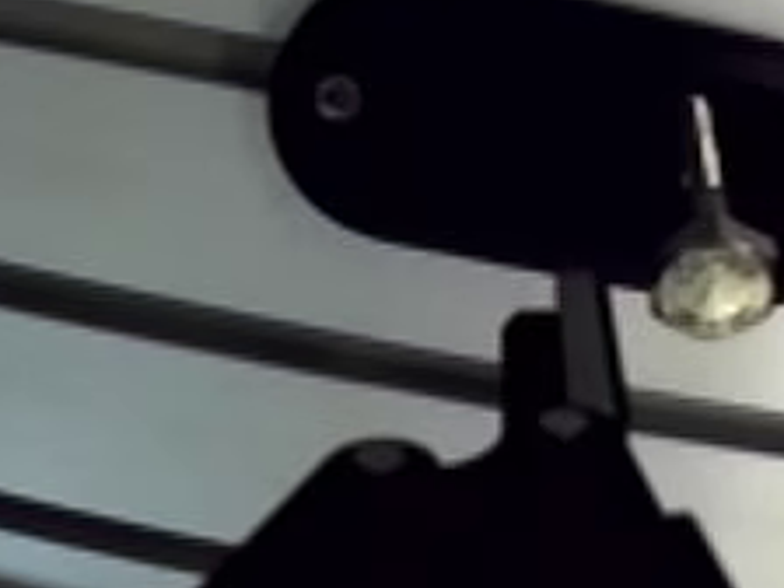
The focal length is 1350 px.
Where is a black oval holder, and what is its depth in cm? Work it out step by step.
Location: (467, 124)
Edge pixels: (552, 271), (603, 3)
Apparent size = √((603 − 552)² + (271 − 3)²) = 273 px
Physical size ≈ 4.4 cm
Distance from the camera = focal length × physical size / apparent size = 1350 × 4.4 / 273 = 21.8 cm
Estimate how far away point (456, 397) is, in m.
0.24
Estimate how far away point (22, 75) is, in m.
0.22
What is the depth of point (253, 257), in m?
0.23
